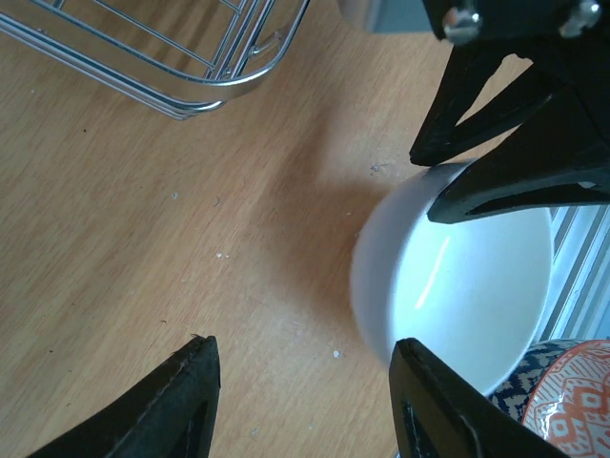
Say the depth of the white bowl at (457, 286). about 8.1 inches
between the surface at (547, 273) and the surface at (443, 214) which is further from camera the surface at (547, 273)
Need depth of the surface at (244, 251) from the camera. about 8.0 inches
How far into the scene is the surface at (249, 211), counting from the camera? about 8.0 inches
What depth does the camera see the surface at (555, 251) at? about 11.2 inches
Between the surface at (459, 32) and the surface at (16, 313), which is nearer the lens? the surface at (459, 32)
